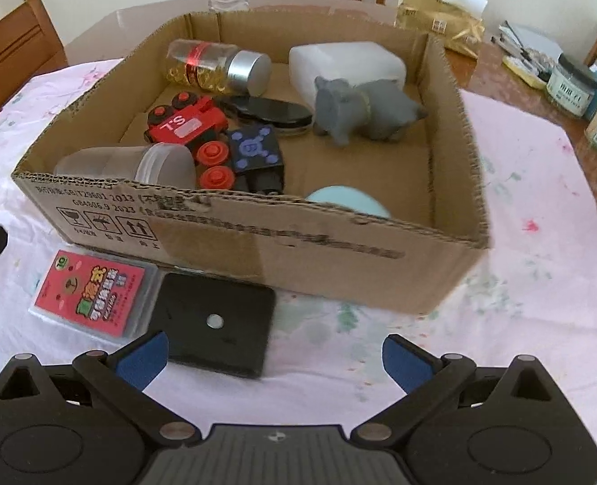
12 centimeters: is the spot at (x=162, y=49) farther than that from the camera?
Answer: Yes
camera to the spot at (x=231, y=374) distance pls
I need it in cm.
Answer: 16 centimeters
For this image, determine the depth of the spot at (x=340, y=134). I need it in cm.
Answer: 21 centimeters
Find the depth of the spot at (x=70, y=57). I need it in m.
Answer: 0.39 meters
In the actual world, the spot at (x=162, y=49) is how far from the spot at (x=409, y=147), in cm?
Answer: 23 centimeters
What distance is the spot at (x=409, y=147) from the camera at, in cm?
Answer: 23 centimeters
